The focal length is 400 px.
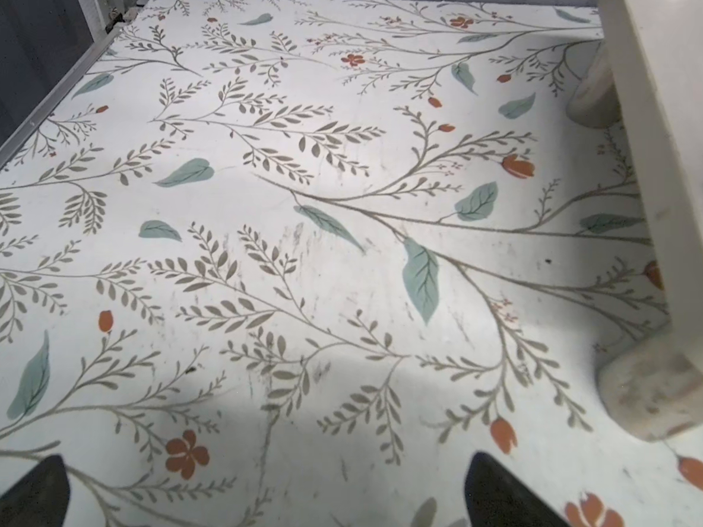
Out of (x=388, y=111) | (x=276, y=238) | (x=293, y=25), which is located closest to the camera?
(x=276, y=238)

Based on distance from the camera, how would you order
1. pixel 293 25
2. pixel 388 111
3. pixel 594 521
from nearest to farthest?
pixel 594 521 → pixel 388 111 → pixel 293 25

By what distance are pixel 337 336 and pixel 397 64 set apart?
19.2 cm

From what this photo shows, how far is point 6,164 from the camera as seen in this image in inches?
7.64

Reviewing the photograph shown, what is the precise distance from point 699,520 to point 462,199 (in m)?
0.129

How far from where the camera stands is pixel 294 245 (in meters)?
0.185

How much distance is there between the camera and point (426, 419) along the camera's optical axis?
0.150m

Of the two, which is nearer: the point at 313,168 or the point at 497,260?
the point at 497,260

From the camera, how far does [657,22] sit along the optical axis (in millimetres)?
183

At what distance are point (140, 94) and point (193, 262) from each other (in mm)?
142

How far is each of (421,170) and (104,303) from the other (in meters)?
0.167

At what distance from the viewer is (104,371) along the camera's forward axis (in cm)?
14.1

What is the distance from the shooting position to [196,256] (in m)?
0.175

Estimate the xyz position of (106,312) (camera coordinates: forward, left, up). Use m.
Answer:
(0.154, 0.105, -0.020)

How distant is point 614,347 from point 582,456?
0.044m

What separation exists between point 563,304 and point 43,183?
258 millimetres

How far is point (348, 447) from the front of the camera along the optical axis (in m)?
0.141

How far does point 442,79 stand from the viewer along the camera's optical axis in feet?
0.883

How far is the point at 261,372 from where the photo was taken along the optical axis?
0.150 m

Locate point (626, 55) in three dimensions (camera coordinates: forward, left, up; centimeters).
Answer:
(18.0, -10.3, 7.6)

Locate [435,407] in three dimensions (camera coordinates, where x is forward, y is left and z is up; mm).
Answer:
(153, -27, -47)

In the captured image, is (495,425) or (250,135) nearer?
(495,425)
